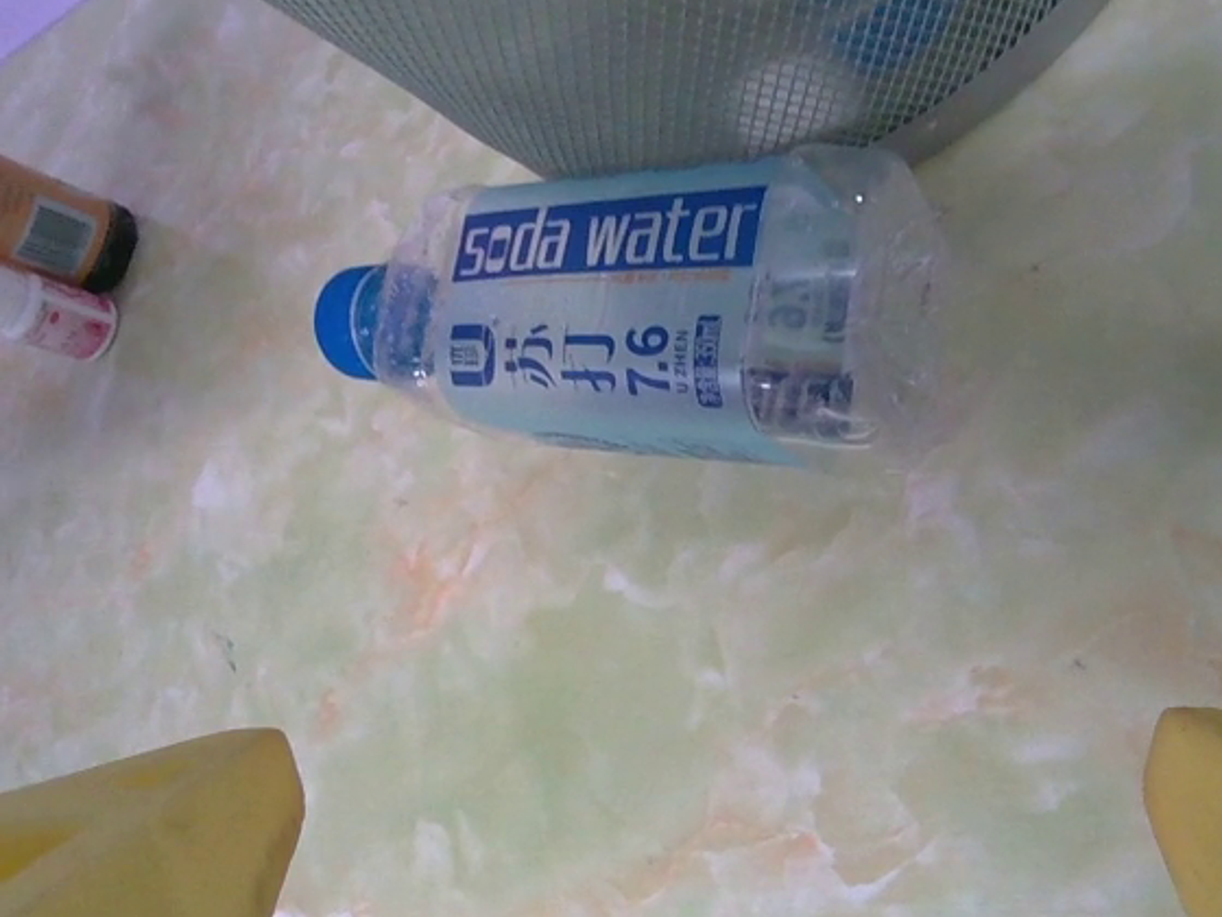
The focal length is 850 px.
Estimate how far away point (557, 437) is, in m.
0.181
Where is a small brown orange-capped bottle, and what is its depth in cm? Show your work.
Location: (70, 236)
Edge pixels: (40, 271), (73, 188)
Size in the image = sqrt((73 - 40)^2 + (271 - 188)^2) = 89 px
True size: about 3.8 cm
Depth = focal length * true size / size in the image = 850 * 3.8 / 89 = 36.3 cm
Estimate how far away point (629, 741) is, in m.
0.202
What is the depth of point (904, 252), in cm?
15.9
